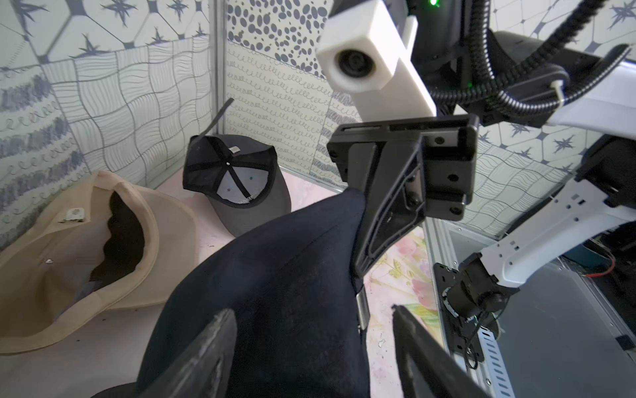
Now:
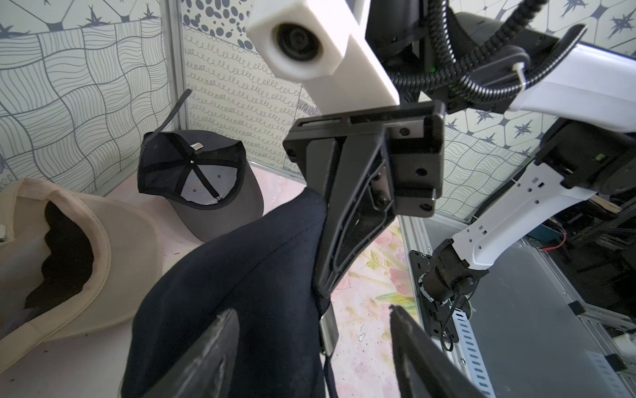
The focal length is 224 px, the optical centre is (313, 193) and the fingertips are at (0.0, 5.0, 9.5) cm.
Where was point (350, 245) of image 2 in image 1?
[383, 238]
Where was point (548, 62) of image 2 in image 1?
[588, 80]
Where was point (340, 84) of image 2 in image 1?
[385, 97]
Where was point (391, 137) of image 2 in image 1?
[427, 145]
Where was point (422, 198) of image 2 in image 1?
[453, 202]
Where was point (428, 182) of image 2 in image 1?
[458, 188]
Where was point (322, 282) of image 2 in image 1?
[358, 264]
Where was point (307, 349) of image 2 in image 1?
[344, 324]
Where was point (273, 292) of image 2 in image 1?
[316, 270]
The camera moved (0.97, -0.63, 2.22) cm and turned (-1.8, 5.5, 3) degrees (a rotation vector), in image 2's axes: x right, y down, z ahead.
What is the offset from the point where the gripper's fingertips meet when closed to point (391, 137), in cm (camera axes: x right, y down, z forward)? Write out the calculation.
Match in image 1: (427, 145)
Lens distortion: small
Corrected for the turn = (427, 145) rotated by (1.8, -5.5, -3) degrees = (399, 135)
Disparity in x = 399 - 391 = 8 px, too small to triangulate
Depth ≈ 13.4 cm
Right of the camera ≈ 4.7 cm
Down from the camera ≈ -3.1 cm
Offset = (right, down, depth) - fingertips = (4.7, -3.1, 13.4) - (0.0, 5.0, 9.5) = (4.7, -8.1, 3.9) cm
Between the fingers? no
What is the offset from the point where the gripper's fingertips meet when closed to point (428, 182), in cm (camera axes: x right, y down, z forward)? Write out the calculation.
Match in image 1: (458, 188)
Lens distortion: small
Corrected for the turn = (458, 188) rotated by (1.8, -5.5, -3) degrees = (429, 175)
Disparity in y = 175 - 182 = -7 px, too small to triangulate
Depth ≈ 14.3 cm
Right of the camera = (x - centre x) * depth / focal length = (428 - 313) * 14.3 / 224 = 7.3 cm
Down from the camera = (y - centre y) * depth / focal length = (182 - 193) * 14.3 / 224 = -0.7 cm
Offset = (right, down, depth) - fingertips = (7.3, -0.7, 14.3) - (0.0, 5.0, 9.5) = (7.3, -5.7, 4.8) cm
Between the fingers? no
